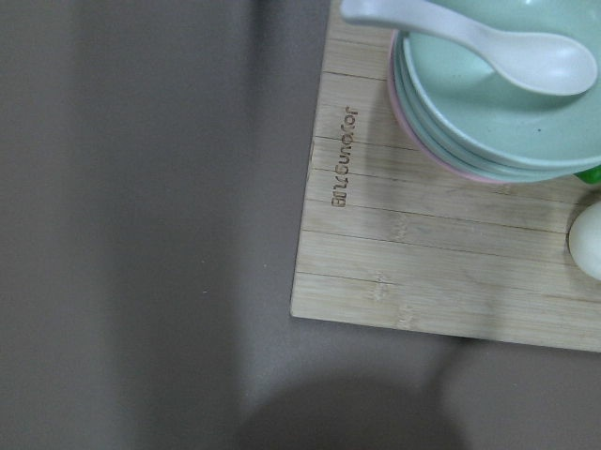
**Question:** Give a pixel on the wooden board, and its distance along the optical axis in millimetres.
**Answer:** (423, 234), 315 mm

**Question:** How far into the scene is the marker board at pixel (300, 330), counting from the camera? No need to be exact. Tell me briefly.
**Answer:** I don't see any marker board in this image.

